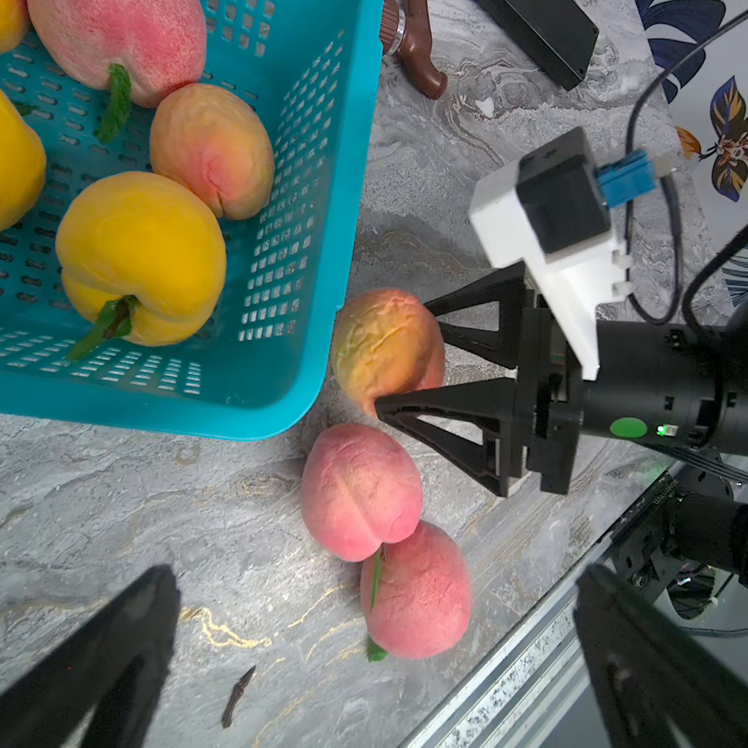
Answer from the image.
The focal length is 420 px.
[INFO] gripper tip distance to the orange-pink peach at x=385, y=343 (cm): 14.9
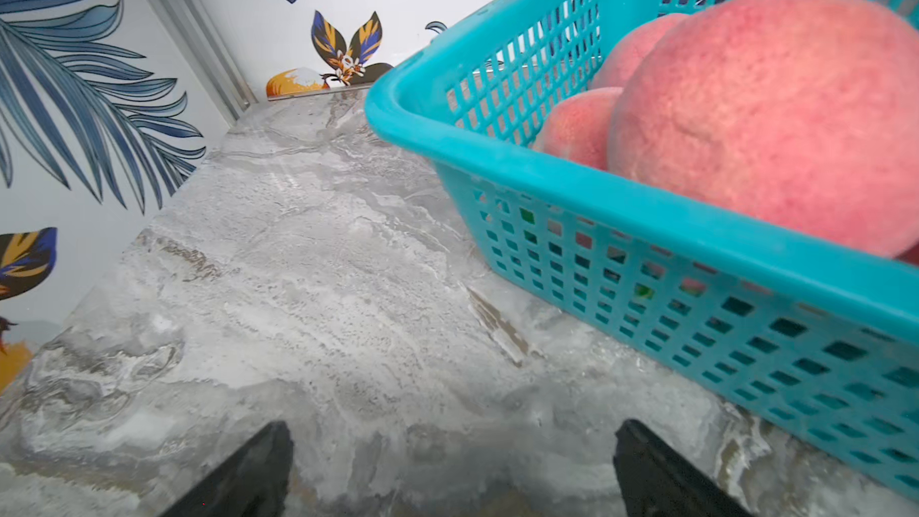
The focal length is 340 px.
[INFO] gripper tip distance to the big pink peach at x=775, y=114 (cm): 10.7
